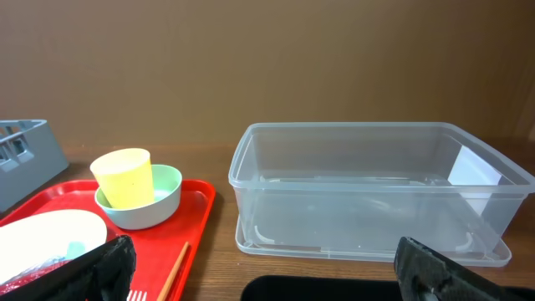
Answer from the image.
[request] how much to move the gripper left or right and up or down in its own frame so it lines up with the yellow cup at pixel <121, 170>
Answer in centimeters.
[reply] Move 19.7 cm to the left and 10.7 cm down.
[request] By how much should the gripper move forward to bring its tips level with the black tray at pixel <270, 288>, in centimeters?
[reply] 10.3 cm in the pointing direction.
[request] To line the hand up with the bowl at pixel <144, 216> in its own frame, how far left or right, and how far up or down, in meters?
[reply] In the gripper's frame, pointing the fingers straight at the bowl at pixel <144, 216> calls for a shift of 0.161 m to the left and 0.158 m down.
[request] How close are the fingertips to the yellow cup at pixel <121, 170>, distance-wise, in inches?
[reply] About 13.2 in straight-line.
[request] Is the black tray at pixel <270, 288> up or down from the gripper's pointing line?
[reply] In the tool frame, pointing straight at the black tray at pixel <270, 288> requires the gripper to move down.
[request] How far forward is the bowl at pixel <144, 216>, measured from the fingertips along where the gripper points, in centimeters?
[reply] About 21.5 cm, forward only.
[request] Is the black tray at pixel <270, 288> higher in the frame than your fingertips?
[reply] No.
